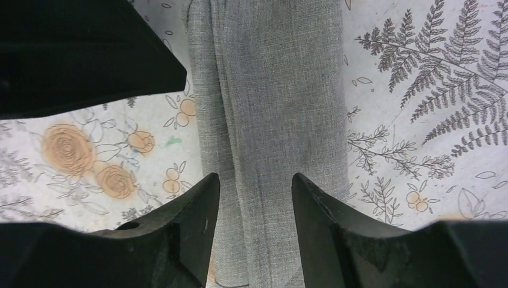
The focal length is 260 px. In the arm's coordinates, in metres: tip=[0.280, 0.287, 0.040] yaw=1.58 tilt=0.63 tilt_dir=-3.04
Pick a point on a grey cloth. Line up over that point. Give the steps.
Grey cloth: at (265, 48)
Where the gripper would land: (257, 169)
Offset right in the picture ~ 0.005 m
Offset up in the picture ~ 0.074 m
Picture right, in the arm's axes = (cos(yaw), sin(yaw)) = (cos(1.58), sin(1.58)) = (-0.009, 1.000)
Picture up, in the arm's axes = (-sin(yaw), cos(yaw)) = (-1.000, -0.009)
Move = offset right * picture right + offset up * picture up = 0.005 * (-0.009, 1.000) + 0.074 * (-1.000, -0.009) = (-0.074, 0.004) m
New position = tip + move = (0.280, 0.287) + (-0.074, 0.004) = (0.206, 0.291) m
Distance to move = sqrt((-0.074)**2 + 0.004**2) = 0.074 m
Lined up to begin with (within 0.02 m)? 0.074 >= 0.02, so no
